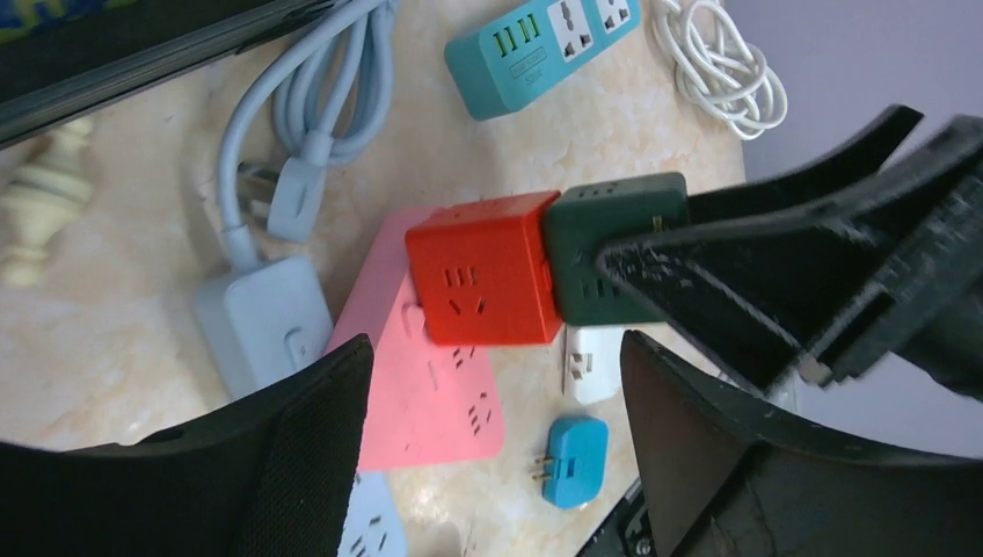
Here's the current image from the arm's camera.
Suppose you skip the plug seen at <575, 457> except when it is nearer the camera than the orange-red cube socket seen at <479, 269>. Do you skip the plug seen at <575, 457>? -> Yes.
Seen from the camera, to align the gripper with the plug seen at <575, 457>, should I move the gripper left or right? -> Right.
